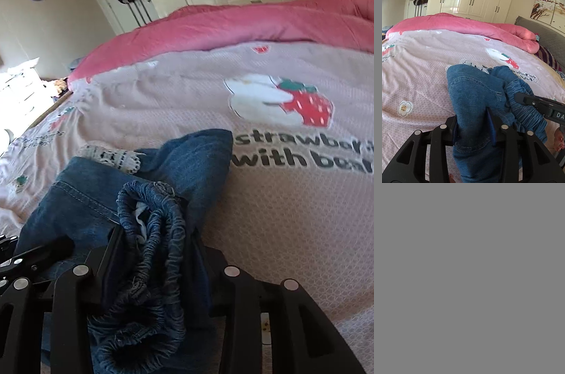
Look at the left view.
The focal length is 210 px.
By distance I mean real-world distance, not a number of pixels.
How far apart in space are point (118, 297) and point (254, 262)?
8.7 cm

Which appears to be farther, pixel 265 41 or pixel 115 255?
pixel 265 41

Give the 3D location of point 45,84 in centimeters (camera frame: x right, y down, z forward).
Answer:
(-118.8, -89.6, 128.1)

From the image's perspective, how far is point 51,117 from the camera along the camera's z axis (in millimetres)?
562

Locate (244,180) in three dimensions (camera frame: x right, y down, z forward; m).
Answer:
(0.050, -0.006, 0.170)

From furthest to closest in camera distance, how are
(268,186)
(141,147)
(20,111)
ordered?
(20,111)
(141,147)
(268,186)

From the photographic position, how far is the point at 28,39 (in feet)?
3.943

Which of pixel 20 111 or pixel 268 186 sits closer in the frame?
pixel 268 186

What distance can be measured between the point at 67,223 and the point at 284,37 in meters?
0.581

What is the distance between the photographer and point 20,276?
8.8 centimetres

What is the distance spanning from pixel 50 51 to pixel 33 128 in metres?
1.857

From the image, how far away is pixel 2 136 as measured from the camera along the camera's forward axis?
96.1 cm

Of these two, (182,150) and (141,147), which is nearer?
(182,150)

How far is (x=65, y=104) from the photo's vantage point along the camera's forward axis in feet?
2.049

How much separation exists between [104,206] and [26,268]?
76 mm

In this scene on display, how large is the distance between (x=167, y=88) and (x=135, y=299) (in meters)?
0.356

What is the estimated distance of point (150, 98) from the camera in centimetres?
34.5

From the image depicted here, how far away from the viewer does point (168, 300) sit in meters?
0.084

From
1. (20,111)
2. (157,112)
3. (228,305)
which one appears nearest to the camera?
(228,305)

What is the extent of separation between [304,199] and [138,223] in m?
0.122

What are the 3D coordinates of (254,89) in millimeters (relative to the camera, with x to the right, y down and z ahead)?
(100, -135, 256)

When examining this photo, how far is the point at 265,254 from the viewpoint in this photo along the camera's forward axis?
12.3cm

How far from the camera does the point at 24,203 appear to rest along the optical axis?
0.850 ft
